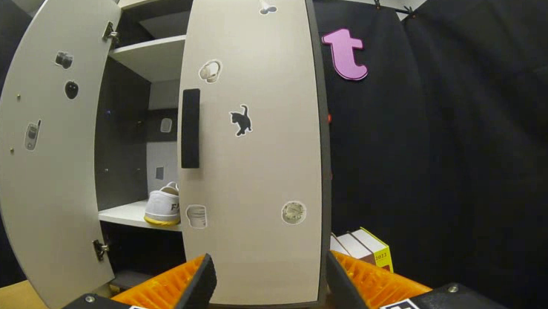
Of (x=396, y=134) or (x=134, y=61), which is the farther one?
(x=396, y=134)

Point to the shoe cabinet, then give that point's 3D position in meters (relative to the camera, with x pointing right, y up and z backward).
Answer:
(264, 183), at (-0.016, -0.054, -0.390)

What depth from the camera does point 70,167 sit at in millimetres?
338

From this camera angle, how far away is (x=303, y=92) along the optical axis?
396mm

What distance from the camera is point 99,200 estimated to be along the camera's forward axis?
0.443m

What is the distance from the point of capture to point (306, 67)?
0.399 m

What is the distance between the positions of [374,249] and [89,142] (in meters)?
0.684

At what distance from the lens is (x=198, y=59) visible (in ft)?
1.306

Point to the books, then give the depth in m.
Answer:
(364,244), 0.497 m

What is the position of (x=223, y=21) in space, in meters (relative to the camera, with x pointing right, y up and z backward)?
(-0.101, 0.307, -0.404)

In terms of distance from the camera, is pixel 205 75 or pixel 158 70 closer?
pixel 205 75

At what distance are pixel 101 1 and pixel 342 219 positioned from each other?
108.8 cm

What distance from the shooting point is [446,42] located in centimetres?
68.5

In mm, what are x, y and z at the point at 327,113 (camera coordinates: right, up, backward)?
(92, 79, -394)

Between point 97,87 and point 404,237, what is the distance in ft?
3.778

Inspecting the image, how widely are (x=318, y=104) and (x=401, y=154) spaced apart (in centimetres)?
61.7

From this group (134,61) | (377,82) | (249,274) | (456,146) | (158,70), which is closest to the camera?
(249,274)

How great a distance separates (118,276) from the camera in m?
0.418

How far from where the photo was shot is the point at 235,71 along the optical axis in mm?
397
